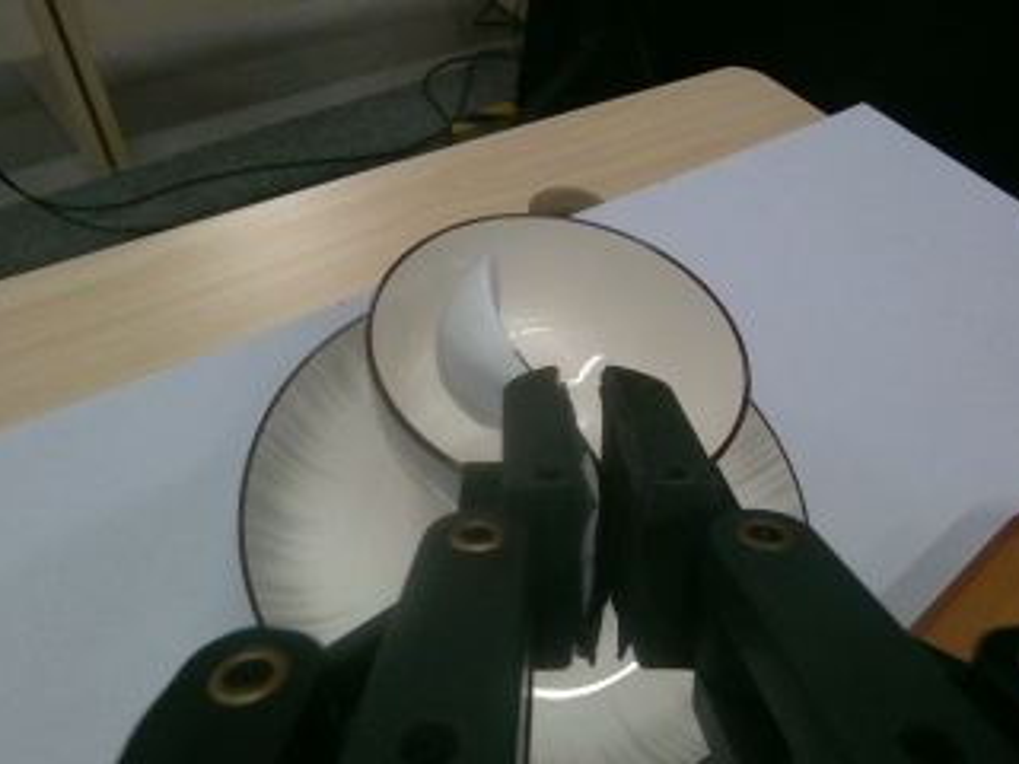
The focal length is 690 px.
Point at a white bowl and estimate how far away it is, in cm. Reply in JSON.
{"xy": [603, 304], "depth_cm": 24.1}
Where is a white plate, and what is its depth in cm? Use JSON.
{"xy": [339, 514], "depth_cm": 22.6}
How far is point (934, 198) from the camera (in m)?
0.410
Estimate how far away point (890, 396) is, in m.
0.307
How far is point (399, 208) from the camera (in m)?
0.373
